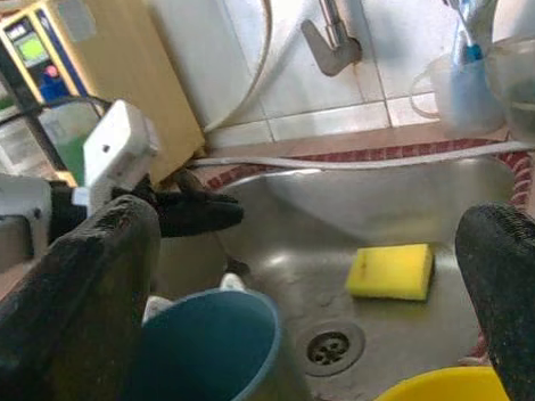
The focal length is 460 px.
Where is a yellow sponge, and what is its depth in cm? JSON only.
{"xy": [393, 271], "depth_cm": 55.4}
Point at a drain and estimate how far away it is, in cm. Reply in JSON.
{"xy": [331, 345], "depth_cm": 53.3}
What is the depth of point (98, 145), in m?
0.302
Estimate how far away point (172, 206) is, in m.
0.347
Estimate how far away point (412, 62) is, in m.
0.551
